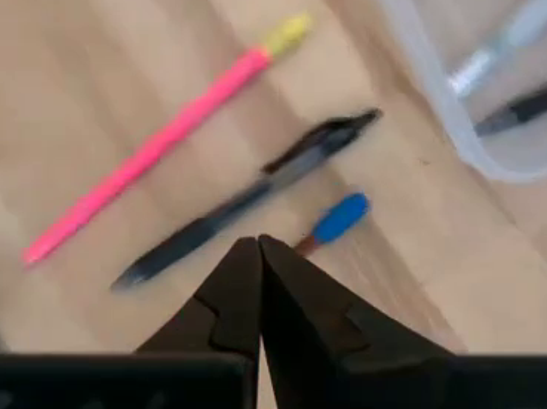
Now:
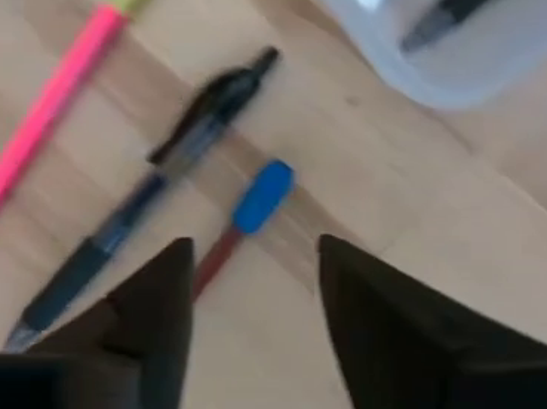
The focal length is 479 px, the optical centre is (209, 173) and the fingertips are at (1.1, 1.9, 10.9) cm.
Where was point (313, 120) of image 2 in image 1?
[392, 170]
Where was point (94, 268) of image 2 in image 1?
[200, 240]
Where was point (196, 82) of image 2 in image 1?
[309, 122]
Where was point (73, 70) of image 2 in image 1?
[217, 93]
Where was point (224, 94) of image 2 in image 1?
[330, 134]
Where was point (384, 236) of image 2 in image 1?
[429, 272]
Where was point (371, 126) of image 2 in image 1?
[436, 184]
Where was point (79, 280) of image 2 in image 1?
[185, 248]
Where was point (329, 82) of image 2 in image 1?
[410, 144]
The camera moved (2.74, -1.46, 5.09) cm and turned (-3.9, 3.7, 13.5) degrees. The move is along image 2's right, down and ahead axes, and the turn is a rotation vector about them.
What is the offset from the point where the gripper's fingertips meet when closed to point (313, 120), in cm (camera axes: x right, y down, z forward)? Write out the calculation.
Same point in image 1: (392, 170)
Lens distortion: small
Without the rotation = (392, 170) rotated by (3.9, -3.7, -13.5) degrees = (349, 100)
Disparity in x = 349 - 313 = 36 px
Pixels from centre = 349 - 209 = 140 px
Depth = (focal length × move right - pixels from centre × move ahead) / disparity = (479 × 2.74 - 140 × 5.09) / 36 = (1312.46 - 712.6) / 36 = 599.86 / 36 = 16.7 cm
Right of the camera = (x - centre x) × depth / focal length = (313 - 209) × 16.7 / 479 = 3.6 cm
Down from the camera = (y - centre y) × depth / focal length = (120 - 173) × 16.7 / 479 = -1.8 cm
Offset = (right, down, depth) - fingertips = (3.6, -1.8, 16.7) - (1.1, 1.9, 10.9) = (2.5, -3.7, 5.8) cm
Between the fingers? no
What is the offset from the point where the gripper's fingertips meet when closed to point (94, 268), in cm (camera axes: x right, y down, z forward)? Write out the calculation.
Same point in image 1: (200, 240)
Lens distortion: small
Without the rotation = (200, 240) rotated by (3.9, -3.7, -13.5) degrees = (181, 211)
Disparity in x = 181 - 94 = 87 px
Pixels from centre = 181 - 209 = -28 px
Depth = (focal length × move right - pixels from centre × move ahead) / disparity = (479 × 2.74 - (-28) × 5.09) / 87 = (1312.46 - (-142.52)) / 87 = 1454.98 / 87 = 16.7 cm
Right of the camera = (x - centre x) × depth / focal length = (94 - 209) × 16.7 / 479 = -4.0 cm
Down from the camera = (y - centre y) × depth / focal length = (268 - 173) × 16.7 / 479 = 3.3 cm
Offset = (right, down, depth) - fingertips = (-4.0, 3.3, 16.7) - (1.1, 1.9, 10.9) = (-5.1, 1.4, 5.8) cm
Between the fingers? no
